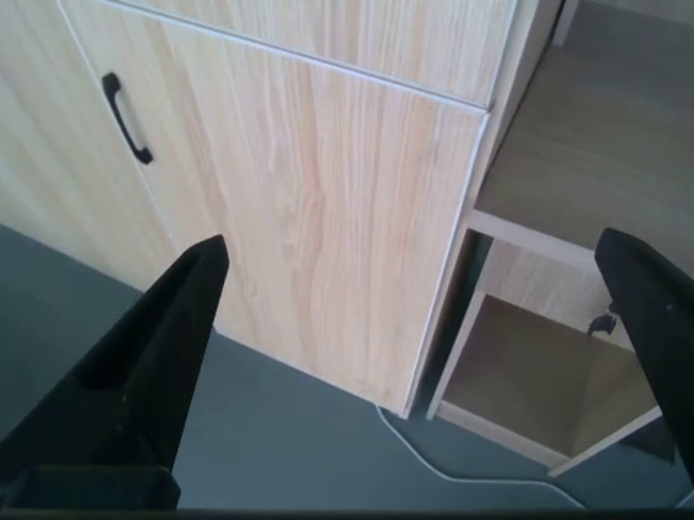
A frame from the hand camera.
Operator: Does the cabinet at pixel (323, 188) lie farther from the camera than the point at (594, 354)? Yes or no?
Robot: No
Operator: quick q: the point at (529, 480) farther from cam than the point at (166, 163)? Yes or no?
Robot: Yes
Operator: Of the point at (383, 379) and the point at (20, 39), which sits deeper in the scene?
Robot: point at (383, 379)
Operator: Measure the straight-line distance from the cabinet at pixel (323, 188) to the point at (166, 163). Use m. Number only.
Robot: 0.251
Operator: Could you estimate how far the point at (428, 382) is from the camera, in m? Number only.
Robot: 1.044
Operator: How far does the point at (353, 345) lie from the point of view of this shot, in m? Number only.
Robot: 0.818
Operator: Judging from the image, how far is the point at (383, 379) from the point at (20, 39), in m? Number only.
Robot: 0.732
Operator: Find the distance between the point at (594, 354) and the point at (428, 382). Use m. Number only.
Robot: 0.363
